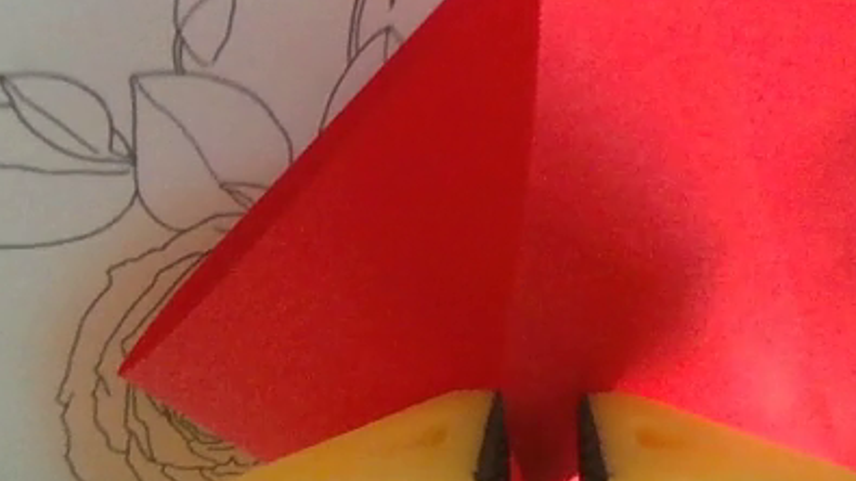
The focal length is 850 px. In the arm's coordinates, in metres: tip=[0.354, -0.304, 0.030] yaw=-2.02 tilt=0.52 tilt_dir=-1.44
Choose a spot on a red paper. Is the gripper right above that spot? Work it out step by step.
Red paper: at (672, 163)
Spot straight below the gripper: (513, 396)
Error right in the image ≈ 0.022 m
Error up in the image ≈ 0.026 m
Image right, in the arm's axes = (cos(yaw), sin(yaw)) = (cos(-2.02), sin(-2.02)) = (-0.434, -0.901)
Image up, in the arm's axes = (-sin(yaw), cos(yaw)) = (0.901, -0.434)
Move = error right × image right + error up × image up = 0.022 × (-0.434, -0.901) + 0.026 × (0.901, -0.434) = (0.014, -0.031) m
Target = tip + move = (0.354, -0.304) + (0.014, -0.031) = (0.368, -0.335) m
Length of the move = √(0.014² + (-0.031)²) = 0.034 m
Lined up (within 0.02 m)? 0.034 ≥ 0.02, so no
